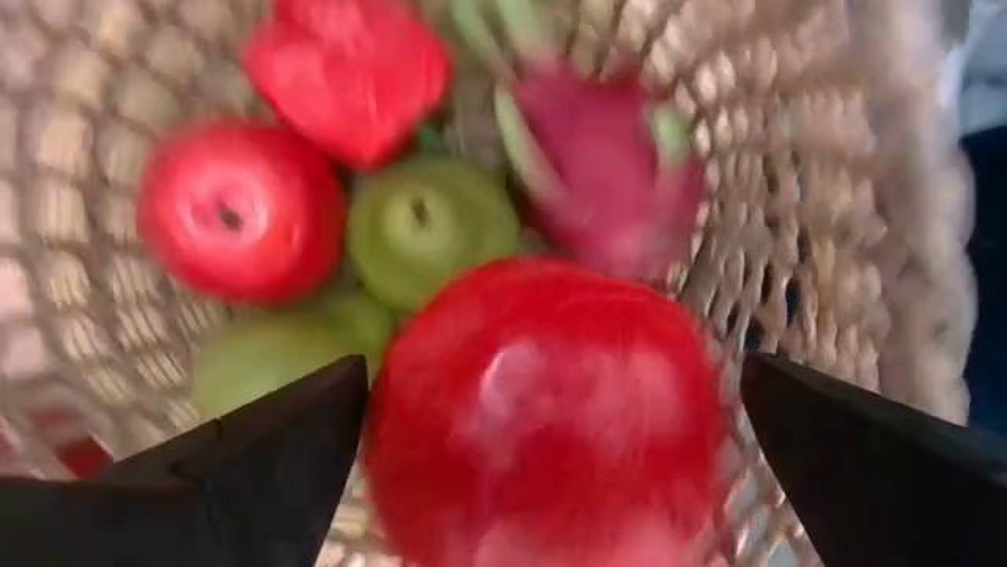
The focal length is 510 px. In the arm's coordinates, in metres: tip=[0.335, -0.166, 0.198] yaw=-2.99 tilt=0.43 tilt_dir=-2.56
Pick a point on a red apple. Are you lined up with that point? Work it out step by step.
Red apple: pixel (542, 418)
Going straight down, the gripper lands at: (555, 377)
Error right in the image: about -0.012 m
Error up in the image: about 0.001 m
Image right, in the arm's axes = (cos(yaw), sin(yaw)) = (cos(-2.99), sin(-2.99)) = (-0.989, -0.151)
Image up, in the arm's axes = (-sin(yaw), cos(yaw)) = (0.151, -0.989)
Move = error right * image right + error up * image up = -0.012 * (-0.989, -0.151) + 0.001 * (0.151, -0.989) = (0.012, 0.001) m
Goal = tip + move = (0.335, -0.166) + (0.012, 0.001) = (0.347, -0.165) m
Length of the move = sqrt(0.012^2 + 0.001^2) = 0.012 m
Lined up (within 0.02 m)? 0.012 < 0.02, so yes
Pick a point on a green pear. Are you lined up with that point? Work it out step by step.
Green pear: pixel (425, 229)
Going straight down, the gripper lands at: (555, 377)
Error right in the image: about -0.004 m
Error up in the image: about 0.027 m
Image right, in the arm's axes = (cos(yaw), sin(yaw)) = (cos(-2.99), sin(-2.99)) = (-0.989, -0.151)
Image up, in the arm's axes = (-sin(yaw), cos(yaw)) = (0.151, -0.989)
Move = error right * image right + error up * image up = -0.004 * (-0.989, -0.151) + 0.027 * (0.151, -0.989) = (0.008, -0.026) m
Goal = tip + move = (0.335, -0.166) + (0.008, -0.026) = (0.343, -0.192) m
Length of the move = sqrt(0.008^2 + (-0.026)^2) = 0.027 m
Lined up (within 0.02 m)? 0.027 >= 0.02, so no
